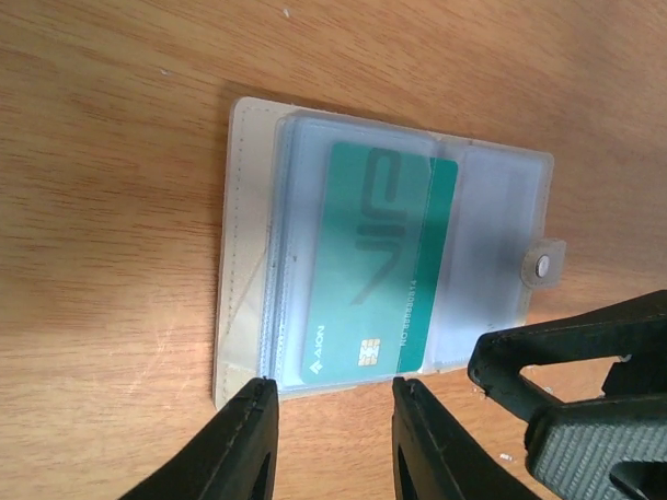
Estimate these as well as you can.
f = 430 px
**depth check: the desk at (96, 155) vs the card holder at (490, 210), which is farther**
card holder

**I want to know how far point (471, 200) is from the camera. I need it in inches. Leave out the unit.**
6.9

**What is the true 3D distance from the card holder at (490, 210) to the desk at (96, 155), in inches? Leave out the unit.**
5.8

